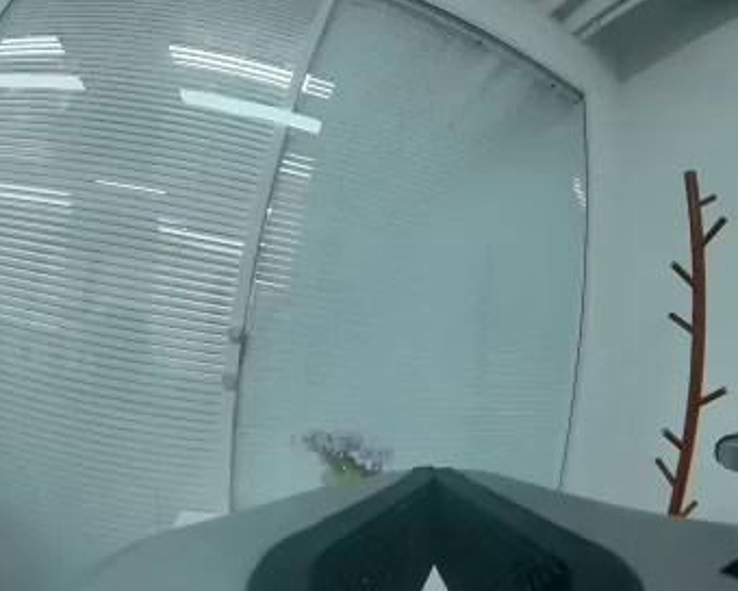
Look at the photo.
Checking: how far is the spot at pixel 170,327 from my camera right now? The spot at pixel 170,327 sits about 70.5 centimetres away.
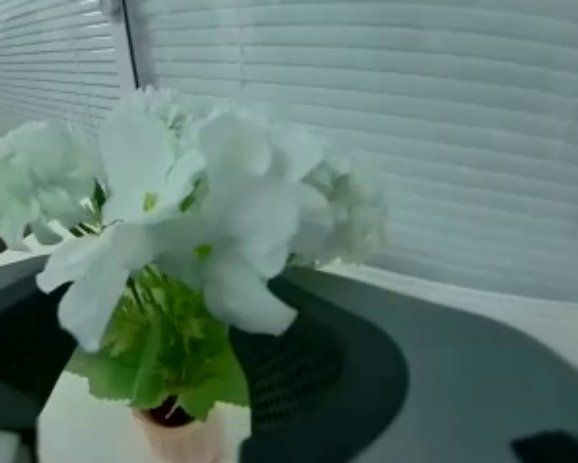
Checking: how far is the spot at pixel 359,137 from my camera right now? The spot at pixel 359,137 sits about 34.1 centimetres away.
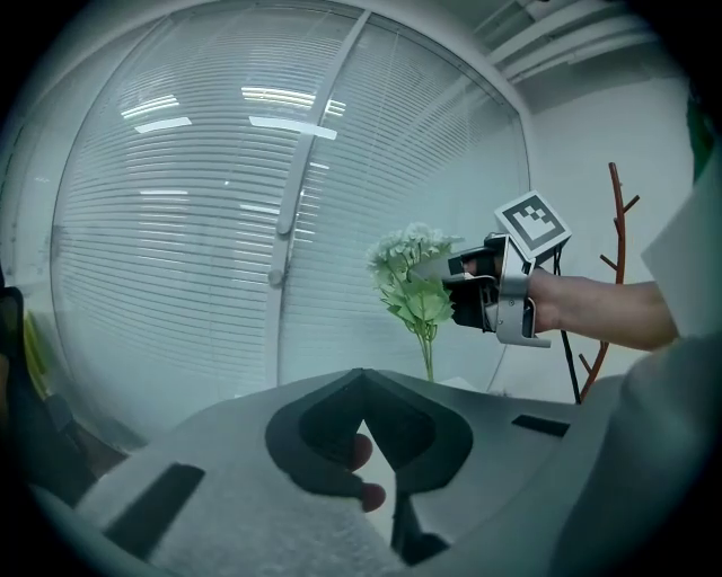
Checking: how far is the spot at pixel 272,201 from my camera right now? The spot at pixel 272,201 sits about 32.7 centimetres away.
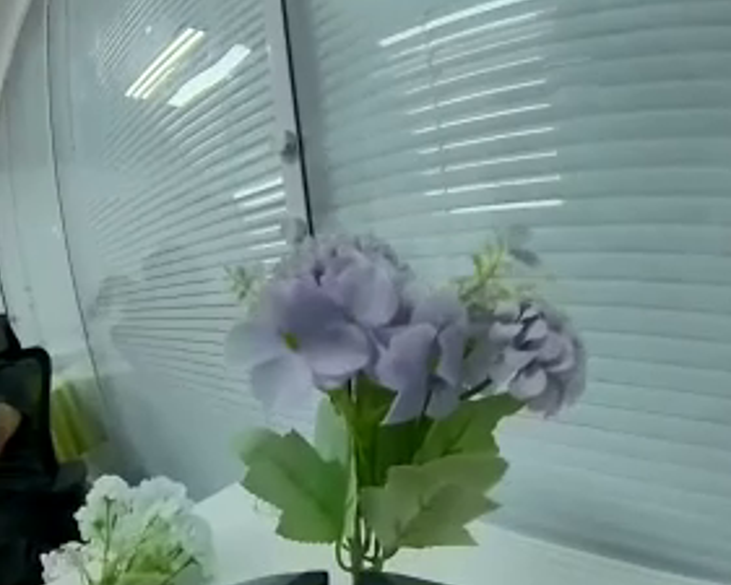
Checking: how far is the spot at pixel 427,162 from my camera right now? The spot at pixel 427,162 sits about 39.4 centimetres away.
